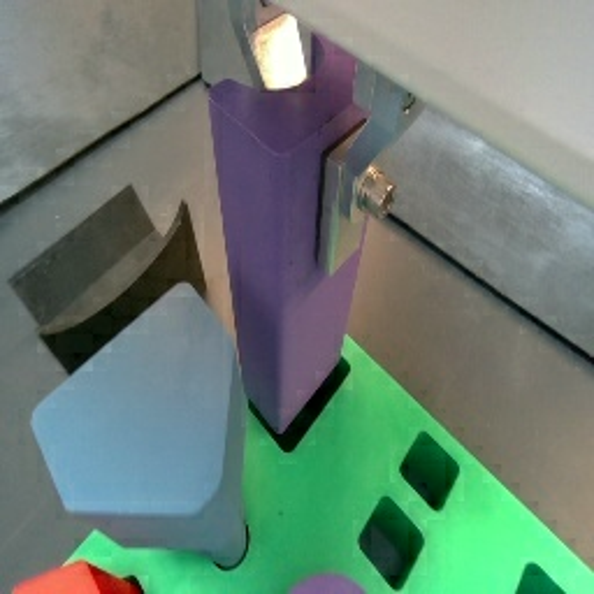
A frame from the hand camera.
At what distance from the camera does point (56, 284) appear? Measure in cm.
Somewhere near 31.6 centimetres.
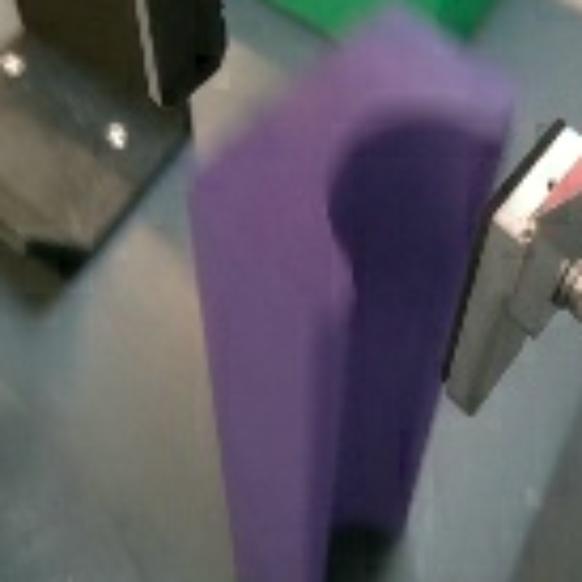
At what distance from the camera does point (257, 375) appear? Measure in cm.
Somewhere near 14.6 centimetres.
